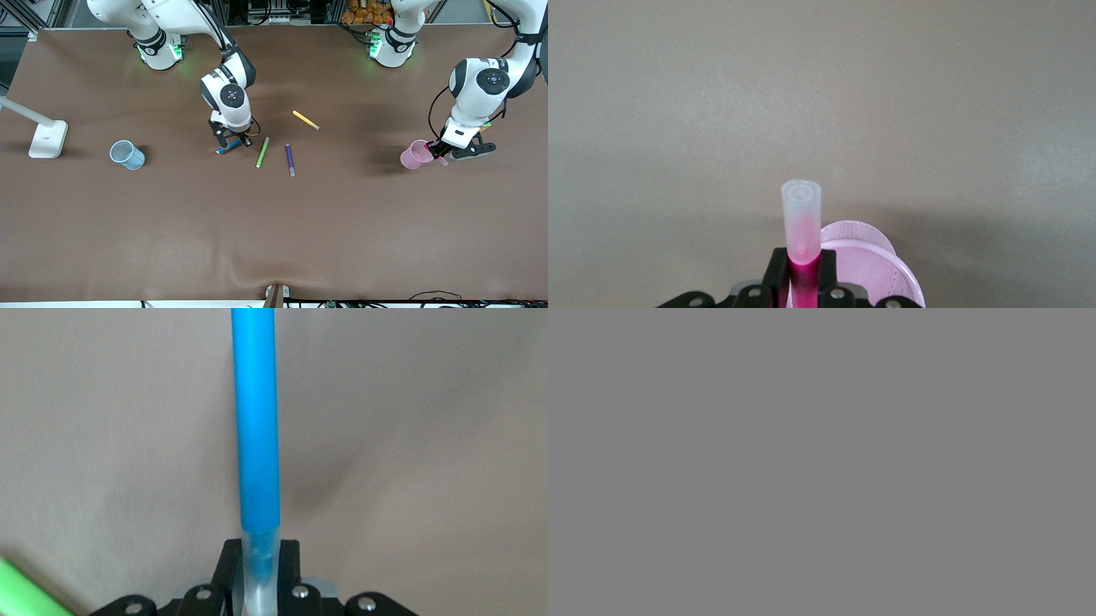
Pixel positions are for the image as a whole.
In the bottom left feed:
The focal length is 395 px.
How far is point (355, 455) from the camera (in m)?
0.199
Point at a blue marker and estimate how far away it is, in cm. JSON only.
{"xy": [255, 407], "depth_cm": 12.7}
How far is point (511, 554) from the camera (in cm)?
21.4
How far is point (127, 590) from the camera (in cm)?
19.2
